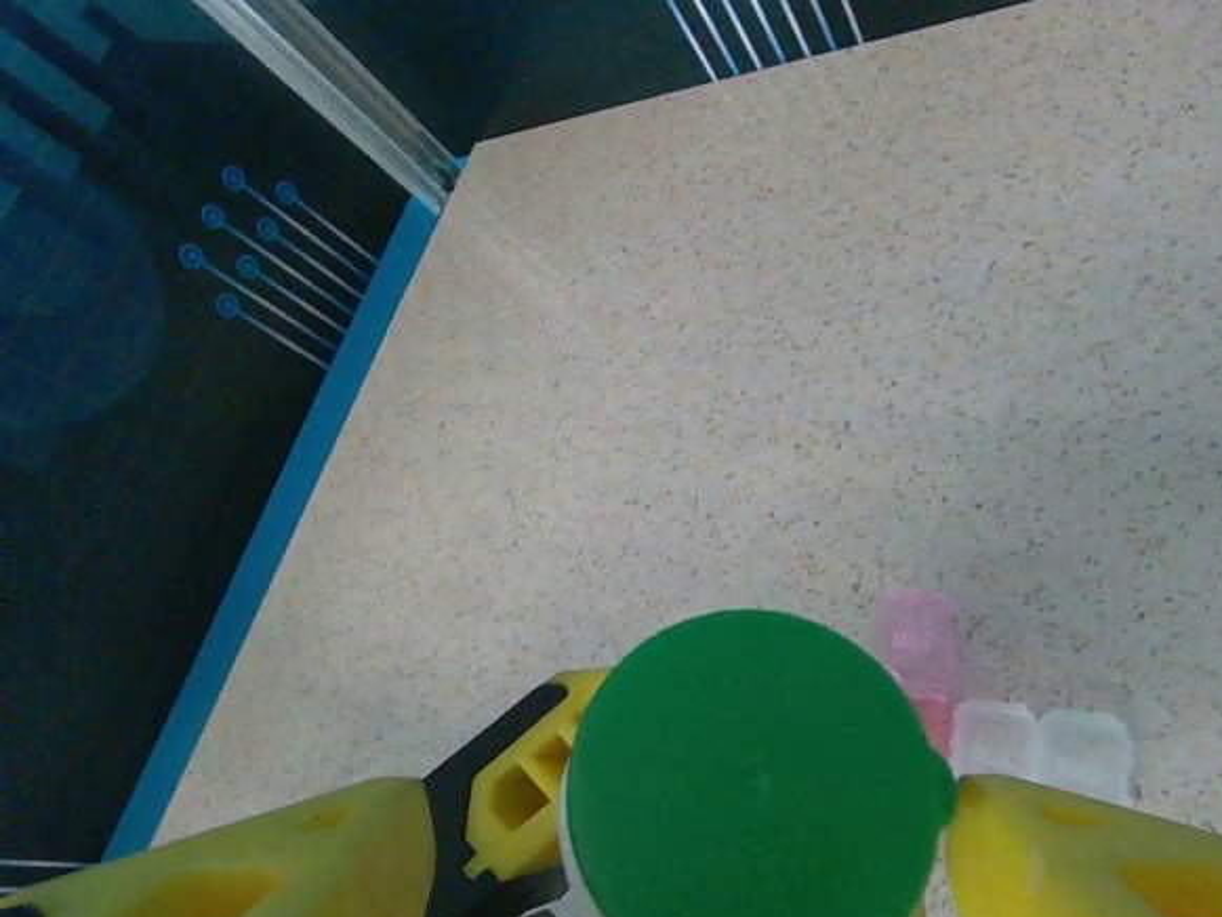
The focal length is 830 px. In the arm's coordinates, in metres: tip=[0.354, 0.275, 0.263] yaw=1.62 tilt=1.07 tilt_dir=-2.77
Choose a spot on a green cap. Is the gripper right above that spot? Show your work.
Green cap: at (760, 789)
Going straight down, the gripper lands at: (688, 819)
Gap right in the image ≈ 0.014 m
Gap up in the image ≈ 0.000 m
Image right, in the arm's axes = (cos(yaw), sin(yaw)) = (cos(1.62), sin(1.62)) = (-0.049, 0.999)
Image up, in the arm's axes = (-sin(yaw), cos(yaw)) = (-0.999, -0.049)
Move = gap right * image right + gap up * image up = 0.014 * (-0.049, 0.999) + 0.000 * (-0.999, -0.049) = (-0.001, 0.014) m
Goal = tip + move = (0.354, 0.275) + (-0.001, 0.014) = (0.353, 0.289) m
Distance to move = sqrt((-0.001)^2 + 0.014^2) = 0.014 m
Lined up (within 0.02 m)? 0.014 < 0.02, so yes
